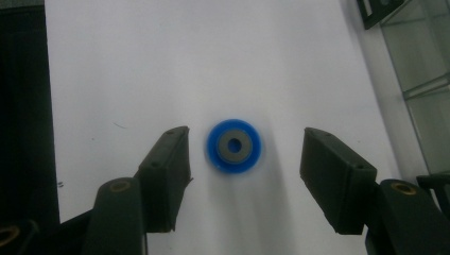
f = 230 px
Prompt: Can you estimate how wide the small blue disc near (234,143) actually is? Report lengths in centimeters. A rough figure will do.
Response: Roughly 3 centimeters.

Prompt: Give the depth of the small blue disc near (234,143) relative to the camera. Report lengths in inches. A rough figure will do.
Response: Roughly 5 inches.

